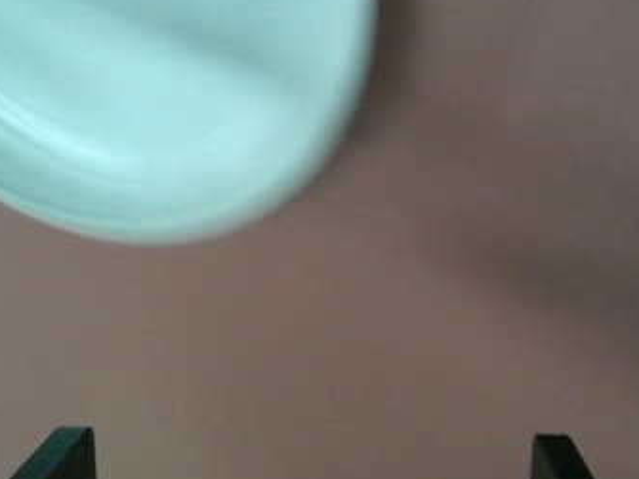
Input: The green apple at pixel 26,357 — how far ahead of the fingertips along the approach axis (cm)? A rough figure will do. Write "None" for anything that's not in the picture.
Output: None
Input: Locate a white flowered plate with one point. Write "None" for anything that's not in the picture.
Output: None
Input: How far are the pincers' tips from the mint-green plate at pixel 128,111 (cm)? A rough figure will do. Write "None" for anything that's not in the picture.
Output: about 16 cm
